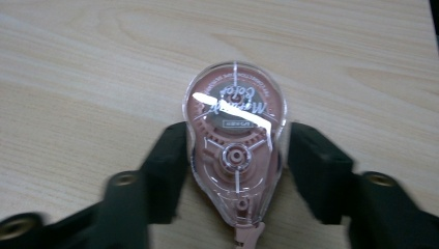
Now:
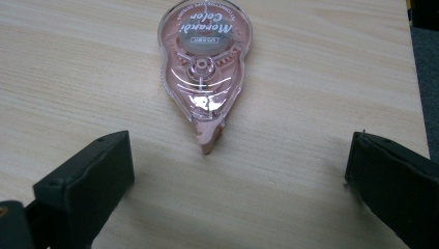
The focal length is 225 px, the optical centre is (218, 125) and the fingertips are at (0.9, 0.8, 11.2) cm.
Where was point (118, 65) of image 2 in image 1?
[139, 140]
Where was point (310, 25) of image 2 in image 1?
[341, 88]
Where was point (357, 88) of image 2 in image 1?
[397, 170]
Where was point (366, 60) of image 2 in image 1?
[403, 134]
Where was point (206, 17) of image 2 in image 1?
[237, 92]
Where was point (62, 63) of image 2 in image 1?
[78, 136]
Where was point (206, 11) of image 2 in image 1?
[237, 85]
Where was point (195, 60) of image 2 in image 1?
[229, 150]
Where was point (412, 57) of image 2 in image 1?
out of view
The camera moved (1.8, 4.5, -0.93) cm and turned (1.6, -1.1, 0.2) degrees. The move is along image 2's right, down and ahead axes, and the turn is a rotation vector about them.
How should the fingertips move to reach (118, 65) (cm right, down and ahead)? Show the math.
Match in image 1: (139, 140)
Lens distortion: small
Corrected for the turn = (139, 140) rotated by (-1.6, 1.1, -0.2) degrees = (144, 146)
Shift in y = 146 - 65 = 81 px
Pixels from centre = 146 - 125 = 21 px
Depth = (focal length * move down - pixels from centre * move ahead) / shift = (225 * 4.5 - 21 * (-0.93)) / 81 = (1012.5 - (-19.53)) / 81 = 1032.03 / 81 = 12.7 cm
Right of the camera = (x - centre x) * depth / focal length = (118 - 218) * 12.7 / 225 = -5.6 cm
Down from the camera = (y - centre y) * depth / focal length = (65 - 125) * 12.7 / 225 = -3.4 cm
Offset = (right, down, depth) - fingertips = (-5.6, -3.4, 12.7) - (0.9, 0.8, 11.2) = (-6.5, -4.2, 1.5) cm
Between the fingers? no
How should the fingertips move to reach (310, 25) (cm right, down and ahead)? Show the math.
Match in image 1: (341, 88)
Lens distortion: small
Corrected for the turn = (341, 88) rotated by (-1.6, 1.1, -0.2) degrees = (346, 94)
Shift in y = 94 - 25 = 69 px
Pixels from centre = 94 - 125 = -31 px
Depth = (focal length * move down - pixels from centre * move ahead) / shift = (225 * 4.5 - (-31) * (-0.93)) / 69 = (1012.5 - 28.83) / 69 = 983.67 / 69 = 14.3 cm
Right of the camera = (x - centre x) * depth / focal length = (310 - 218) * 14.3 / 225 = 5.8 cm
Down from the camera = (y - centre y) * depth / focal length = (25 - 125) * 14.3 / 225 = -6.4 cm
Offset = (right, down, depth) - fingertips = (5.8, -6.4, 14.3) - (0.9, 0.8, 11.2) = (4.9, -7.2, 3.1) cm
Between the fingers? no
